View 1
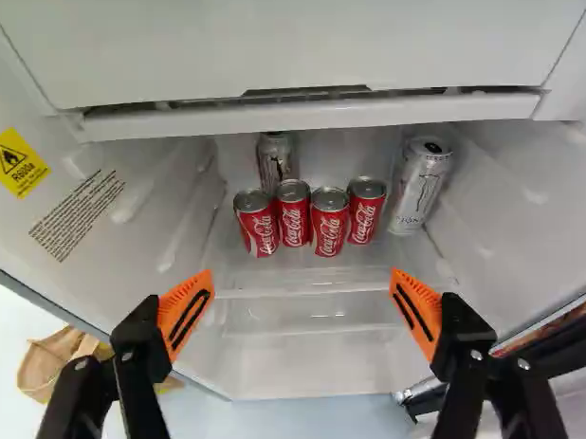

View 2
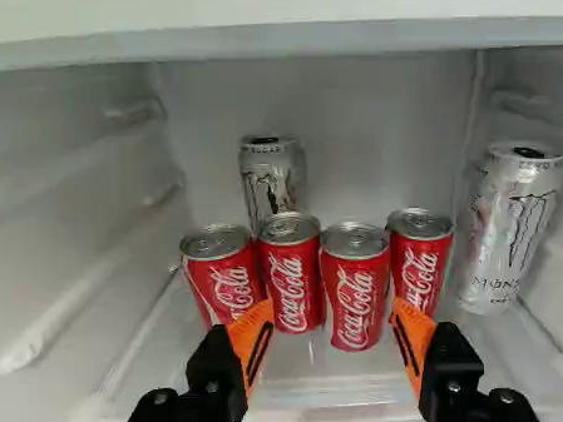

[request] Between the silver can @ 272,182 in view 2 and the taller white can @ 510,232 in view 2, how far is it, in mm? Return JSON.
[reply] {"answer_mm": 210}
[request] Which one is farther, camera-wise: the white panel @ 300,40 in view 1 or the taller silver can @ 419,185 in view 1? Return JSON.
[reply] {"answer": "taller silver can"}
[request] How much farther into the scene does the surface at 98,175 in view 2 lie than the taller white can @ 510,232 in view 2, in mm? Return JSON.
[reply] {"answer_mm": 73}
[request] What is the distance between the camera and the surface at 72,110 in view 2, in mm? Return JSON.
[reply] {"answer_mm": 266}
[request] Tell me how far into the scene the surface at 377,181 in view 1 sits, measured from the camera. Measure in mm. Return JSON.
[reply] {"answer_mm": 335}
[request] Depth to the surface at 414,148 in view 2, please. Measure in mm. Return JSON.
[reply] {"answer_mm": 375}
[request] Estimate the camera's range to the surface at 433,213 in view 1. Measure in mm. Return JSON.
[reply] {"answer_mm": 366}
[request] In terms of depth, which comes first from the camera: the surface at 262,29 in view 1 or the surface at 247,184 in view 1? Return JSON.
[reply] {"answer": "surface at 262,29 in view 1"}
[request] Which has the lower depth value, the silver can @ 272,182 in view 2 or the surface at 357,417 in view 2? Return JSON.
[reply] {"answer": "surface at 357,417 in view 2"}
